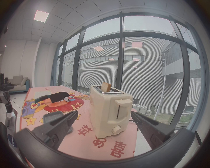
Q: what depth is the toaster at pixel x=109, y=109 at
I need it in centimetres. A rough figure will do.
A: That's 15 cm.
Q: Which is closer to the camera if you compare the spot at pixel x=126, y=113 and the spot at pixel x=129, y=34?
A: Should be the spot at pixel x=126, y=113.
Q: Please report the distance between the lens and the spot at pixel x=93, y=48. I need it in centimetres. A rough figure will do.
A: Its depth is about 144 cm.
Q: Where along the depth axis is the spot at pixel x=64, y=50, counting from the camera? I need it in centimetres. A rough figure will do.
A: About 228 cm.
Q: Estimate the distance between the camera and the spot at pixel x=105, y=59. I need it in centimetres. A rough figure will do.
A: 128 cm or so.
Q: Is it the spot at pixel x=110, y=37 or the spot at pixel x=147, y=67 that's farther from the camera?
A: The more distant is the spot at pixel x=110, y=37.
